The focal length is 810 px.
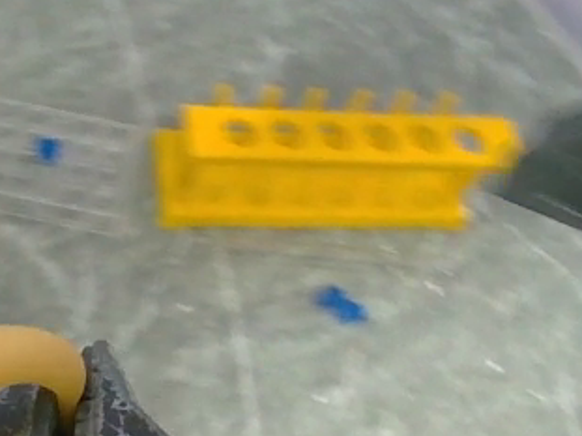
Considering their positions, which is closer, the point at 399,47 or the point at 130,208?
the point at 130,208

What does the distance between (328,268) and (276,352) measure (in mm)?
80

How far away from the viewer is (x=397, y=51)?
2.389 feet

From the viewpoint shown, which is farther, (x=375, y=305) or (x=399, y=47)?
(x=399, y=47)

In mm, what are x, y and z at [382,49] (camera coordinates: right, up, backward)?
(73, 142, -725)

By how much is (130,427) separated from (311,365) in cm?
47.6

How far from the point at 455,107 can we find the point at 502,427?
26.8 centimetres

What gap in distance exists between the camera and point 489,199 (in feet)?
2.23

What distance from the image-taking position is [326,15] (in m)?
0.72

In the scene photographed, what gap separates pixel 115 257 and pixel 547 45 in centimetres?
45.1

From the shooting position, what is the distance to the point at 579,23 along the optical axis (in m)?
0.84

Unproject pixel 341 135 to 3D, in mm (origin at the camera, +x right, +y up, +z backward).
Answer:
(30, 54, -552)

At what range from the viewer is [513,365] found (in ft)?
2.02

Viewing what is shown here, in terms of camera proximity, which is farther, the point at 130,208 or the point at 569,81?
the point at 569,81

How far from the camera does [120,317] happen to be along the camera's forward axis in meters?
0.53

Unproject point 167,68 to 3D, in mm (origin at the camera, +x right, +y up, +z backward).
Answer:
(-99, 120, -645)

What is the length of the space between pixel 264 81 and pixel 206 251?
0.17m

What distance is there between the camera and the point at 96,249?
0.55 metres

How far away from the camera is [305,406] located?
547 mm

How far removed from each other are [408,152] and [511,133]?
0.08 m

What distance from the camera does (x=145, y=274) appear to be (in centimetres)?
55.4
